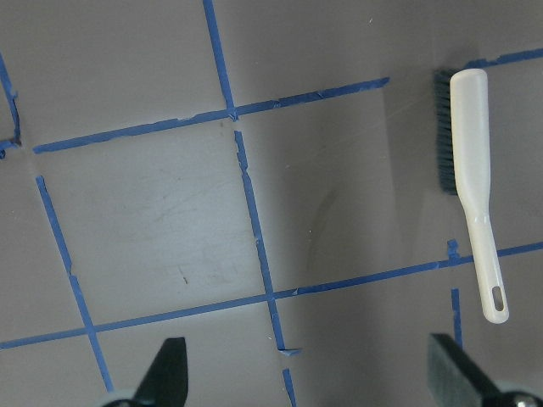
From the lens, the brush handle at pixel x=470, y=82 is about 41 cm away.
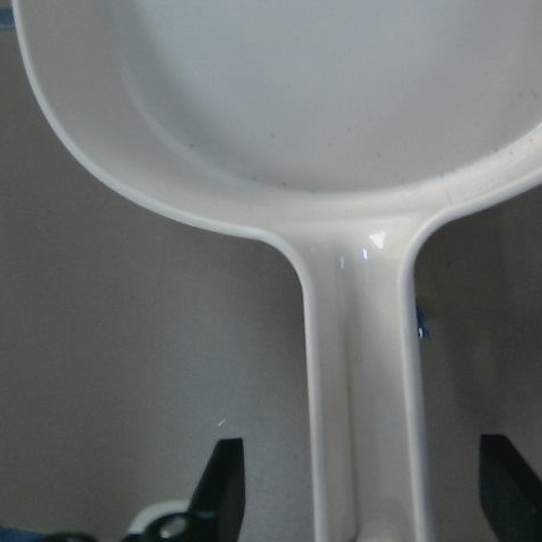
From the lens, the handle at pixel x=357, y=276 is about 16 cm away.
